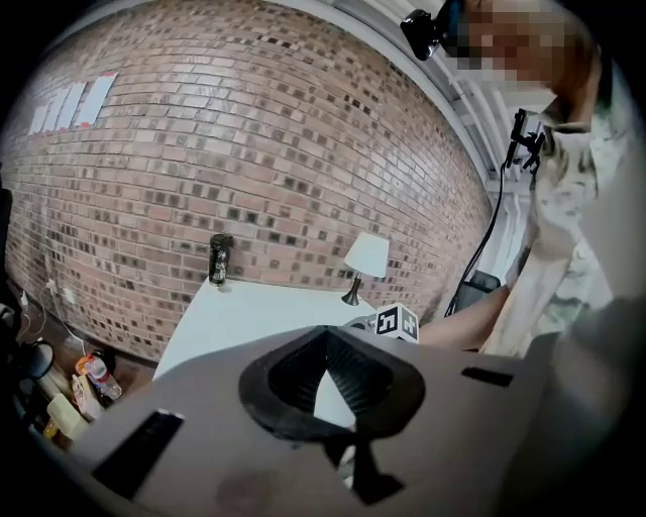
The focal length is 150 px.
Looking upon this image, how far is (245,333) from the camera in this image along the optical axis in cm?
37.7

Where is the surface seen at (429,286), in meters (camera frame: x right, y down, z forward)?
(1.077, 0.310, 1.364)

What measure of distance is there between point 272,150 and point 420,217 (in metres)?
1.054

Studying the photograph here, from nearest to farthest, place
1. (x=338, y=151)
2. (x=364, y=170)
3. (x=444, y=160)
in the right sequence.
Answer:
1. (x=338, y=151)
2. (x=364, y=170)
3. (x=444, y=160)

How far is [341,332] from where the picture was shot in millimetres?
97

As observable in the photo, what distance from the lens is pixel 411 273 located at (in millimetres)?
1148

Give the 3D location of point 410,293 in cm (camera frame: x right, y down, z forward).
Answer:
(76.9, 33.4, 123.5)

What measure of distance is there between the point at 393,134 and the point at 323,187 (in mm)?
592

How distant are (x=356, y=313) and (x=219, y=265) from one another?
2.081 feet

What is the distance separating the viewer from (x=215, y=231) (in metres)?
0.555

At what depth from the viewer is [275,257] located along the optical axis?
68.8 cm

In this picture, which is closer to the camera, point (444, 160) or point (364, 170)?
point (364, 170)

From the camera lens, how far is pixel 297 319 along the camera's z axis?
0.526 meters

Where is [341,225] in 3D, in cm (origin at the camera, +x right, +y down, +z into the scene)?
(9.1, -15.7, 77.4)

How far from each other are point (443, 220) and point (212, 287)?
1.713 meters

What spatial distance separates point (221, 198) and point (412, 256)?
1.262m

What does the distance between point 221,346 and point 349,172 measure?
853mm

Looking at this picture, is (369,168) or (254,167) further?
(369,168)

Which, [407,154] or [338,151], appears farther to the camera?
[407,154]

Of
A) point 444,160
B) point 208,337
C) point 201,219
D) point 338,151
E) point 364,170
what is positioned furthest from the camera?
point 444,160

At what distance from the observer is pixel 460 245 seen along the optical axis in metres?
1.475

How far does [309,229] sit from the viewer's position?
2.339ft

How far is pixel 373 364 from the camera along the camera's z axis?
65 mm
